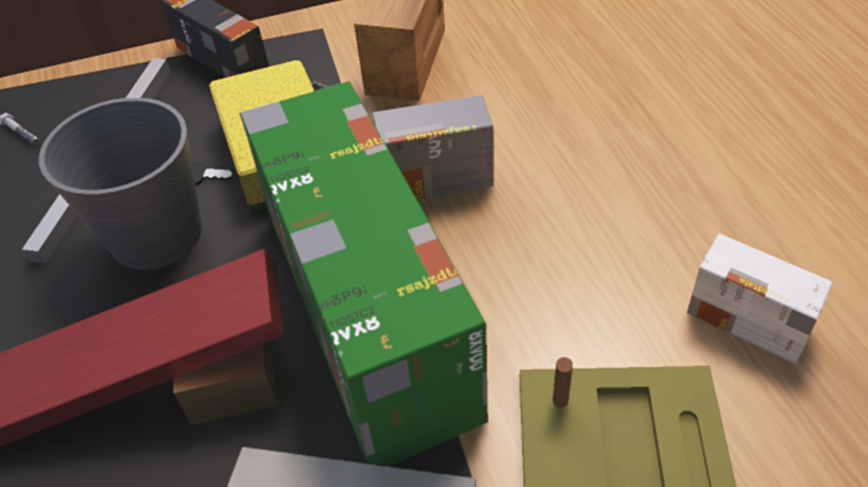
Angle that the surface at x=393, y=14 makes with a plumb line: 90 deg
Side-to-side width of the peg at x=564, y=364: 0.9 cm
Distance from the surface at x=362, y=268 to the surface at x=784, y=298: 24.1 cm
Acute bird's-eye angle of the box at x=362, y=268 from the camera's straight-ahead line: 19 deg
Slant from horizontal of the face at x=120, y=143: 81 deg
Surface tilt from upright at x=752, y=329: 0 deg
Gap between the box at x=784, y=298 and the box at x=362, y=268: 14.6 cm
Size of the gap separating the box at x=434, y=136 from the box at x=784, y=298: 16.3 cm
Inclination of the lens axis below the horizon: 50 deg
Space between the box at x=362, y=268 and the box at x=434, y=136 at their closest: 0.7 cm
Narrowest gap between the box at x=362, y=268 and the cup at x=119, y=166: 3.4 cm
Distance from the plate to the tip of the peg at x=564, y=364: 3.9 cm
